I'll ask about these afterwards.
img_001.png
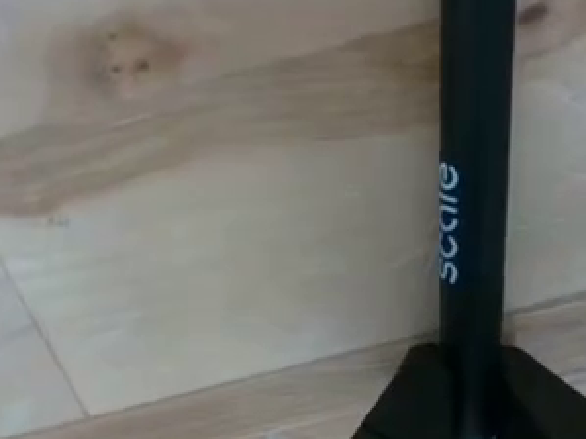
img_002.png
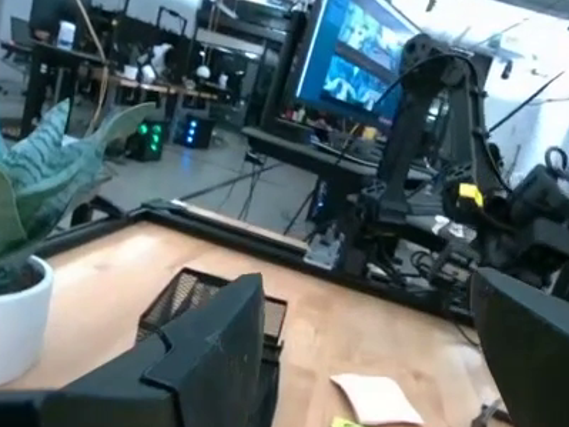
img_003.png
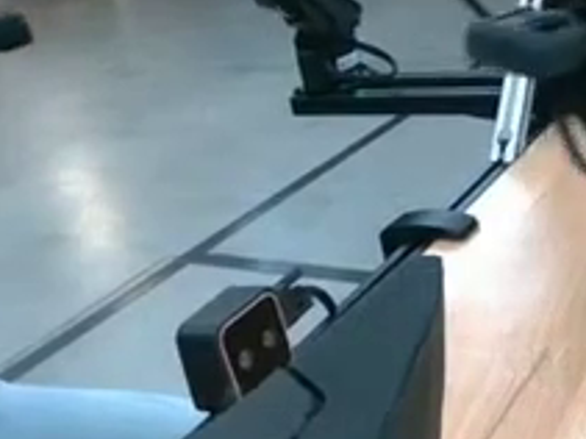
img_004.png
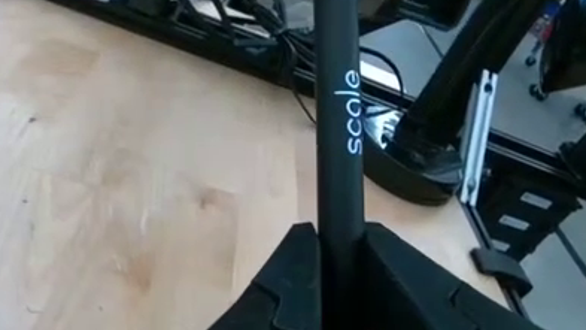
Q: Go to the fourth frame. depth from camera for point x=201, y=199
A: 0.347 meters
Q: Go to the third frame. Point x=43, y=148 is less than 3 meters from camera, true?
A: no
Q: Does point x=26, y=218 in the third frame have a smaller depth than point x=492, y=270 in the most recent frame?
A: no
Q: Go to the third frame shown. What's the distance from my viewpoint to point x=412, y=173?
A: 2.935 meters
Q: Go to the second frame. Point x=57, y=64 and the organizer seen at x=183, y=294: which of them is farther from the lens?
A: point x=57, y=64
